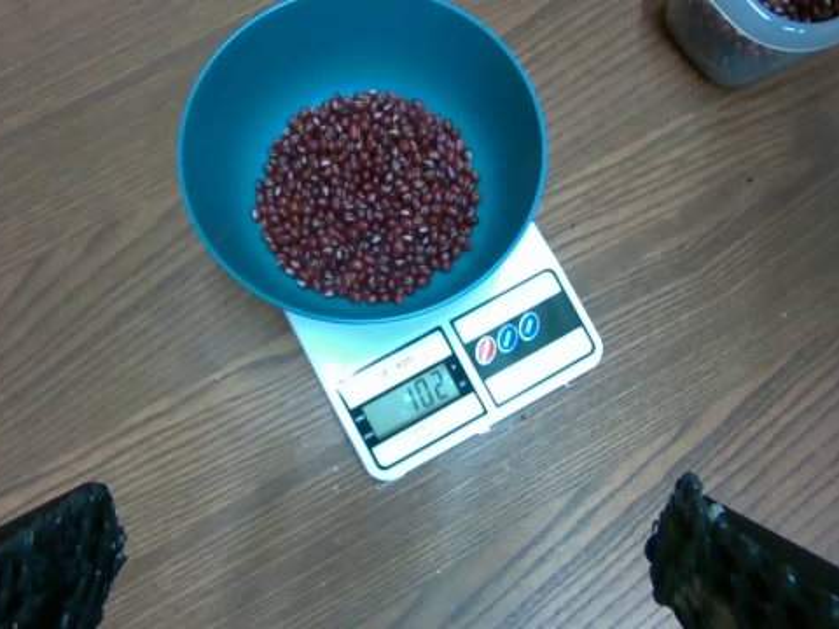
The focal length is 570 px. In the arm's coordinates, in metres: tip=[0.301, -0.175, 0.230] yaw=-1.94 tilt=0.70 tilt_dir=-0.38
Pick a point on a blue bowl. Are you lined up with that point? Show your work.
Blue bowl: at (322, 46)
Where the gripper would land, going straight down: (390, 473)
Error right in the image ≈ -0.040 m
Error up in the image ≈ 0.219 m
Image right, in the arm's axes = (cos(yaw), sin(yaw)) = (cos(-1.94), sin(-1.94)) = (-0.361, -0.933)
Image up, in the arm's axes = (-sin(yaw), cos(yaw)) = (0.933, -0.361)
Move = error right * image right + error up * image up = -0.040 * (-0.361, -0.933) + 0.219 * (0.933, -0.361) = (0.219, -0.042) m
New position = tip + move = (0.301, -0.175) + (0.219, -0.042) = (0.520, -0.217) m
Length of the move = sqrt(0.219^2 + (-0.042)^2) = 0.223 m
Lined up (within 0.02 m)? 0.223 >= 0.02, so no
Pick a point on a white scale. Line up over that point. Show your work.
White scale: at (432, 374)
Where the gripper would land, going straight down: (390, 473)
Error right in the image ≈ 0.023 m
Error up in the image ≈ 0.054 m
Image right, in the arm's axes = (cos(yaw), sin(yaw)) = (cos(-1.94), sin(-1.94)) = (-0.361, -0.933)
Image up, in the arm's axes = (-sin(yaw), cos(yaw)) = (0.933, -0.361)
Move = error right * image right + error up * image up = 0.023 * (-0.361, -0.933) + 0.054 * (0.933, -0.361) = (0.042, -0.041) m
New position = tip + move = (0.301, -0.175) + (0.042, -0.041) = (0.343, -0.216) m
Length of the move = sqrt(0.042^2 + (-0.041)^2) = 0.059 m
Lined up before the move (within 0.02 m)? 0.059 >= 0.02, so no
